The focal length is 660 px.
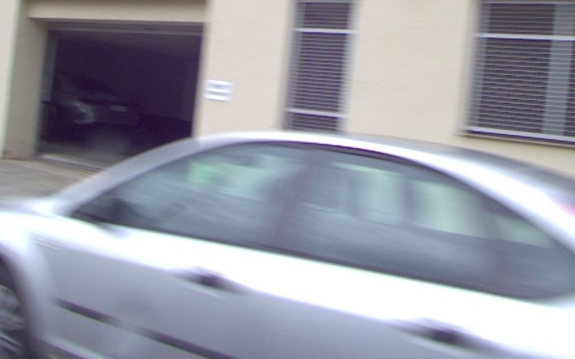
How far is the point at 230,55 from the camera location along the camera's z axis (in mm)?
8179

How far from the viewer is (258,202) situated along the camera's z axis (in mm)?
4363

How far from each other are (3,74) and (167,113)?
1026 centimetres

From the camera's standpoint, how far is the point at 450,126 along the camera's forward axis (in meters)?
6.86

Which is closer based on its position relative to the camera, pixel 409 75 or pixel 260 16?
pixel 409 75

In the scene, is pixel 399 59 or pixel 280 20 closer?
pixel 399 59

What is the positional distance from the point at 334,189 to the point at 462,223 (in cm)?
57

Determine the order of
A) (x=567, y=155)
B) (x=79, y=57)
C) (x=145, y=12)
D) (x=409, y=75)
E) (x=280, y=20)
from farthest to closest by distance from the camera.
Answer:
(x=79, y=57), (x=145, y=12), (x=280, y=20), (x=409, y=75), (x=567, y=155)

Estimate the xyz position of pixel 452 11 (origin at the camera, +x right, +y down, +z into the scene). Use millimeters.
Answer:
(1718, -1687, 6799)

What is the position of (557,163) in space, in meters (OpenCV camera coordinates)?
(2.57, -0.16, 6.41)

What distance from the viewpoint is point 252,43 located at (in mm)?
8005

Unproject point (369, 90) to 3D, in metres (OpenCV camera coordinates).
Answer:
(0.91, -0.95, 7.27)

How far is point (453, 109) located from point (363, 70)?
1.07 meters

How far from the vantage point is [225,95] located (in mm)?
8219

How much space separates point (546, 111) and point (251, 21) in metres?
8.04

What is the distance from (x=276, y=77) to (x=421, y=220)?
4762 millimetres

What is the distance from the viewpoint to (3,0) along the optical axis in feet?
33.8

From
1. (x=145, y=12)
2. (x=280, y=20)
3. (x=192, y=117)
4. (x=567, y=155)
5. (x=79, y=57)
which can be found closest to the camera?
(x=567, y=155)

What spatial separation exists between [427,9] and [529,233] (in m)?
5.03

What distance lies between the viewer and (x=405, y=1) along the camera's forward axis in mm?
7037

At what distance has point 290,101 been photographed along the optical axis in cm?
788

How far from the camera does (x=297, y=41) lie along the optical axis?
7806mm
